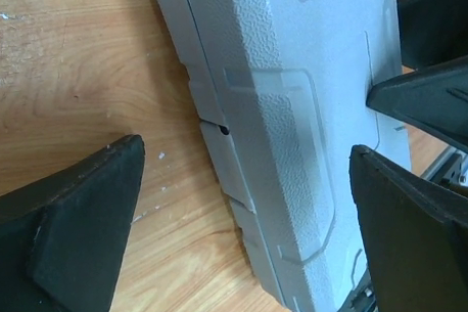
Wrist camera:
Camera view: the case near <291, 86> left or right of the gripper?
I'd say right.

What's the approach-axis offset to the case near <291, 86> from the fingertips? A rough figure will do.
I'd say 1 cm.

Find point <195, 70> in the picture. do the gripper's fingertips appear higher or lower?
The gripper's fingertips are lower in the picture.

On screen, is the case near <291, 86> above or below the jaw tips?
The case near <291, 86> appears above the jaw tips in the shot.

